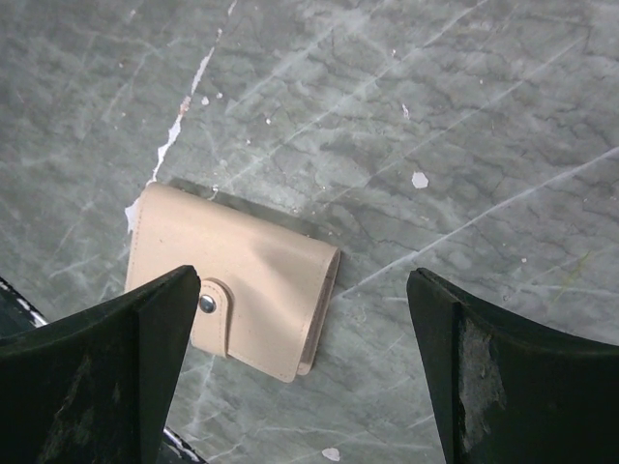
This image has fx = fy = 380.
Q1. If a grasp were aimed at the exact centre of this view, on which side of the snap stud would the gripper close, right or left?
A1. Right

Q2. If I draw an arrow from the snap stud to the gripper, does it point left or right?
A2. Right

